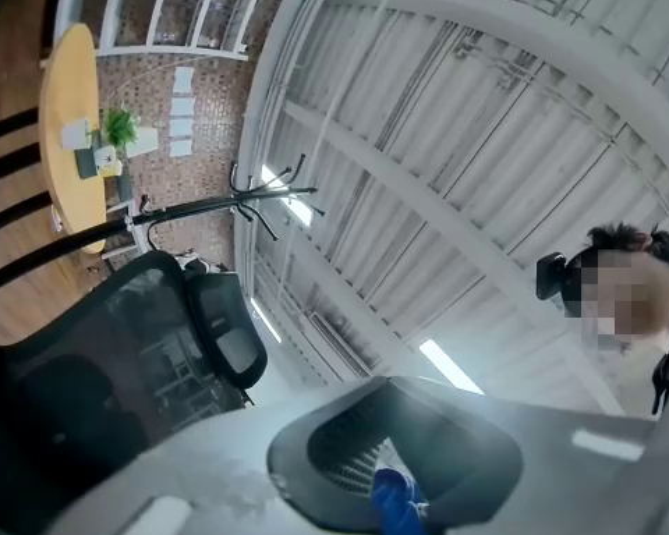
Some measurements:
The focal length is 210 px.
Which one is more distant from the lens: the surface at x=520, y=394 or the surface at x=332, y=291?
the surface at x=332, y=291
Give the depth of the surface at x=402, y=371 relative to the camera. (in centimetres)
approx. 246 centimetres
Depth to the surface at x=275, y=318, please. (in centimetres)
approx. 427 centimetres
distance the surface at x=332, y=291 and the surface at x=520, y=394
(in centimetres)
approx. 256 centimetres
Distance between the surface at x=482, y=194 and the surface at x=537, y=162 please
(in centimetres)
approx. 49 centimetres
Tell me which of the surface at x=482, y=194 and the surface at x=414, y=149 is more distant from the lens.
the surface at x=414, y=149
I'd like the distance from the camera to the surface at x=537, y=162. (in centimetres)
approx. 97 centimetres
